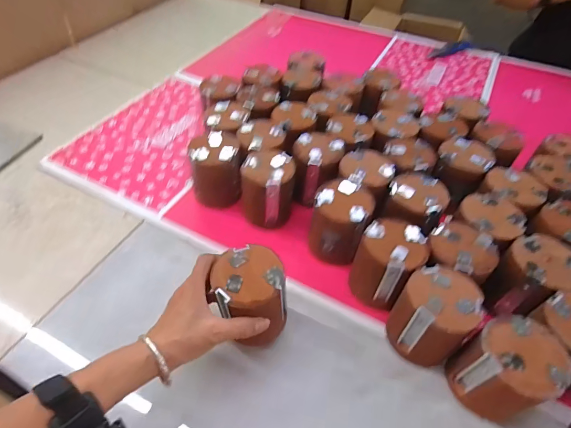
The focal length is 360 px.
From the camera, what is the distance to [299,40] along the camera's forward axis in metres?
1.11

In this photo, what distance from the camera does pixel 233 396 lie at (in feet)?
1.42

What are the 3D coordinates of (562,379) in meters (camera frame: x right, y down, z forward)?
(0.257, 0.155, 0.357)

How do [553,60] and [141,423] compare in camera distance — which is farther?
[553,60]

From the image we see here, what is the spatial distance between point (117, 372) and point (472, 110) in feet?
2.24

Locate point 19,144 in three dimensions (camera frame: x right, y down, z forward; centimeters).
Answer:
(-51.4, -13.4, 66.8)

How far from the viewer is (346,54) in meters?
1.07

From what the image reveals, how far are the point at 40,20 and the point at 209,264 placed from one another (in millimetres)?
922

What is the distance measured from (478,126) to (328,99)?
25.8 centimetres

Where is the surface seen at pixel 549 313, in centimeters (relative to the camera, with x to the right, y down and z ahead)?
(27.7, 10.5, 40.2)

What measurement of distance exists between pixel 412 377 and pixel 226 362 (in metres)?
0.23

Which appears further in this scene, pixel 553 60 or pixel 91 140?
pixel 553 60

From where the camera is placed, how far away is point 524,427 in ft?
1.33

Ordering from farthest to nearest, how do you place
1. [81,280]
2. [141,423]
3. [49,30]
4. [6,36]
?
[49,30]
[6,36]
[81,280]
[141,423]

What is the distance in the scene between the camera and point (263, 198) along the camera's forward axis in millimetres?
536

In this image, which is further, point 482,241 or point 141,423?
point 482,241

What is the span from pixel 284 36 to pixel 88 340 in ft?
3.31

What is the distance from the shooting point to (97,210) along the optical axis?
591mm

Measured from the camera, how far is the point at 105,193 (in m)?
0.62

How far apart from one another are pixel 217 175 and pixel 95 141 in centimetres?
33.0

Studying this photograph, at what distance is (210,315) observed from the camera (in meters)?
0.36

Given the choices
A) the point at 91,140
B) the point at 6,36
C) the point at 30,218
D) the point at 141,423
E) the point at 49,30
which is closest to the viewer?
the point at 141,423

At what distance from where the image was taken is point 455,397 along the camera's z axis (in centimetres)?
43.5
